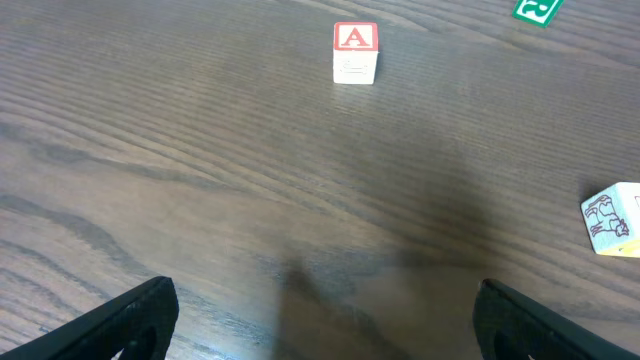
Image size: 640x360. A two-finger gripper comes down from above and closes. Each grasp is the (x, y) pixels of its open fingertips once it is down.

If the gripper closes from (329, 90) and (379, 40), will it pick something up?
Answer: Yes

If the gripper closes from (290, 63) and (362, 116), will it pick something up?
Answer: No

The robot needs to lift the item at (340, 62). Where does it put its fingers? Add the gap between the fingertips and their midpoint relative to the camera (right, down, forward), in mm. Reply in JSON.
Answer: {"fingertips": [[318, 62], [389, 64]], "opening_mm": 52, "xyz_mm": [24, -87, 241]}

